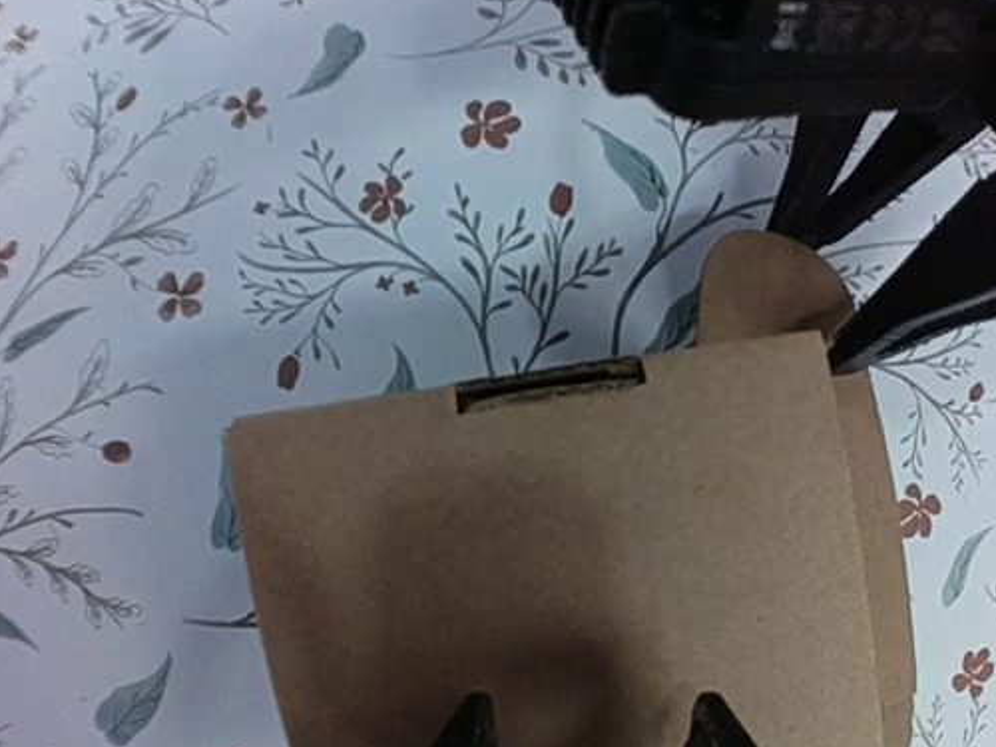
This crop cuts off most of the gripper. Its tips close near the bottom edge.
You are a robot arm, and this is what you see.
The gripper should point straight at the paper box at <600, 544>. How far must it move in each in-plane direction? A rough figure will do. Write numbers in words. right by zero centimetres; up by two centimetres
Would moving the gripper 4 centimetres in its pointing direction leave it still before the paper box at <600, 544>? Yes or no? no
